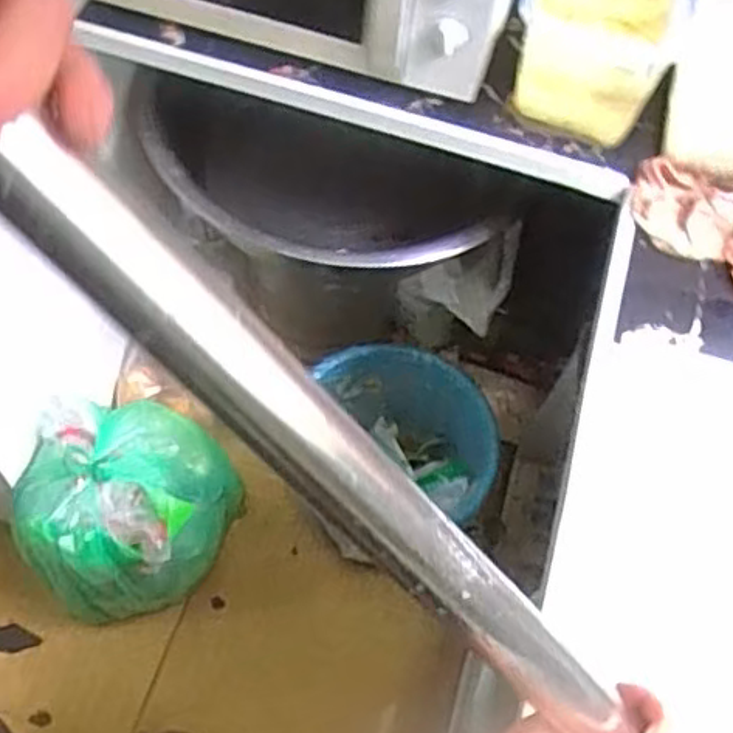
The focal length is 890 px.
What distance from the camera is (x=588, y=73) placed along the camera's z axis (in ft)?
2.465

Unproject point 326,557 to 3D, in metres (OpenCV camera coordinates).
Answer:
(-0.060, 0.280, 1.328)

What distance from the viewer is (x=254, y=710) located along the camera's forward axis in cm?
125.8

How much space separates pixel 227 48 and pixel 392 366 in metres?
0.515

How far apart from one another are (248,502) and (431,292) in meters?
0.441

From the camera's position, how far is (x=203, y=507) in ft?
3.626

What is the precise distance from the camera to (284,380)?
0.278 m

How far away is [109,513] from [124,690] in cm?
34.9

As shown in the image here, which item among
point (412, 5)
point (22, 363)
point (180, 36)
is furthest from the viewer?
point (22, 363)

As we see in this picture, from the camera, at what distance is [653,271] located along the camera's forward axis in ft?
2.603

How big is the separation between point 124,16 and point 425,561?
693 millimetres

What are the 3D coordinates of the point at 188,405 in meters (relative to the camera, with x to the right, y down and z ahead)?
(-0.265, 0.057, 1.324)

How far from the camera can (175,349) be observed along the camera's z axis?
0.255 m

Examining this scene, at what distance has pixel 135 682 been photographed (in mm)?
1273

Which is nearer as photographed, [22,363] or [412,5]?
[412,5]

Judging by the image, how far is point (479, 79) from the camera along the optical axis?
0.794 meters

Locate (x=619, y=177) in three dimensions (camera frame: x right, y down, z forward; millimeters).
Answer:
(226, -169, 793)

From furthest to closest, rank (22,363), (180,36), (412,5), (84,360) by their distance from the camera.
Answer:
(84,360) → (22,363) → (180,36) → (412,5)

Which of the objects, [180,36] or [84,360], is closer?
[180,36]

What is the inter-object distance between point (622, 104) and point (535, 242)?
51.7cm

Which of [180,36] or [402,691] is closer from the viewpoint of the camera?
[180,36]

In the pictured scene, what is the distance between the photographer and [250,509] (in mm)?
1349

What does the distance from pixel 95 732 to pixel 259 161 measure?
804 millimetres
